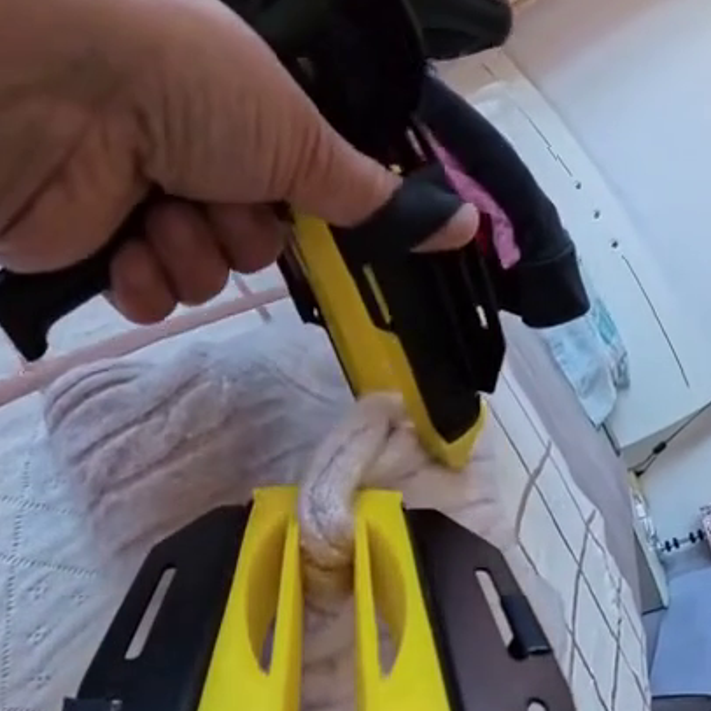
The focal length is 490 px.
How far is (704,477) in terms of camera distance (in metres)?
2.209

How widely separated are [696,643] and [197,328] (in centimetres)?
236.6

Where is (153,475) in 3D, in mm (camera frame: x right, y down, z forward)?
(-100, 54, 225)

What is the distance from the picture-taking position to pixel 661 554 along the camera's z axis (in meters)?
2.176

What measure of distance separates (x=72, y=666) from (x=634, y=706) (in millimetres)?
965

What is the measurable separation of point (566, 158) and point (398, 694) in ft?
8.773

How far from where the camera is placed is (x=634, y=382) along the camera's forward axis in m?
2.282

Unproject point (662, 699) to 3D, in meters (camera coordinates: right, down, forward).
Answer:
(1.321, 1.257, 1.433)

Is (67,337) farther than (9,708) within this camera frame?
Yes

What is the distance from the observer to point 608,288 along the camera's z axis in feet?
7.520

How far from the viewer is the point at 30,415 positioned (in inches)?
7.95

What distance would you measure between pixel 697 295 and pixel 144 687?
2716 millimetres

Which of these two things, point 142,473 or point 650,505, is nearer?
point 142,473

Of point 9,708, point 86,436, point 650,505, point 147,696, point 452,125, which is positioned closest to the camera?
point 147,696

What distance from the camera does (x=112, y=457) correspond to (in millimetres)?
217

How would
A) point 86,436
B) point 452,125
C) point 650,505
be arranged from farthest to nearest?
point 650,505 → point 452,125 → point 86,436

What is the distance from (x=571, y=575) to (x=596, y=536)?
32.6 cm

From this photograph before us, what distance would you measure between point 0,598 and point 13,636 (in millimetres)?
17

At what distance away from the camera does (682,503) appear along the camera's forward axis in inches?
88.54

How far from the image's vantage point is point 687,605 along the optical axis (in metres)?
1.866

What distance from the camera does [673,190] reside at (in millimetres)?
2137

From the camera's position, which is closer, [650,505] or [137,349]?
[137,349]

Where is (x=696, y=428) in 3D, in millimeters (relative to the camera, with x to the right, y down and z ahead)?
(1748, 224, 2217)
